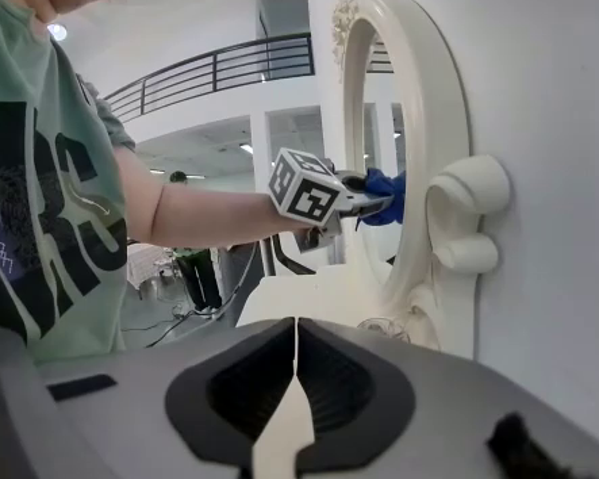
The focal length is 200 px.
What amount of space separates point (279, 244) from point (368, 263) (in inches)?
25.11

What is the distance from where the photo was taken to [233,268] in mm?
1185

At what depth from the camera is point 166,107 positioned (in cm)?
236.6

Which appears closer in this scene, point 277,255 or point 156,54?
point 277,255

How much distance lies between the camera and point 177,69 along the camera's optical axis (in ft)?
7.381

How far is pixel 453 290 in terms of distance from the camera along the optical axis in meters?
0.152

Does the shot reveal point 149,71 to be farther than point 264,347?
Yes

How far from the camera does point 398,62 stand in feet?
0.490

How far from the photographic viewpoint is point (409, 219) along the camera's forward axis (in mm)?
195

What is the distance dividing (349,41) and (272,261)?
3.430 ft

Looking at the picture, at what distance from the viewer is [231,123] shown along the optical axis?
249.1 cm

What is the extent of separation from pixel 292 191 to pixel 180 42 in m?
4.030

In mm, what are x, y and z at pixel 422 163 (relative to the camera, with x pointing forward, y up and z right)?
(156, 65, 108)

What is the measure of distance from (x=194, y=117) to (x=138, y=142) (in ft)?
3.765

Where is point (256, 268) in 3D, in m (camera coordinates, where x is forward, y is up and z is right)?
(1.173, -0.171, -0.250)

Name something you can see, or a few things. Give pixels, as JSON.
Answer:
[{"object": "mirror", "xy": [400, 142]}]

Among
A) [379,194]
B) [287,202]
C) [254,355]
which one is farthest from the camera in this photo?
[379,194]

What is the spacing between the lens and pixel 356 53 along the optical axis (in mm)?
347
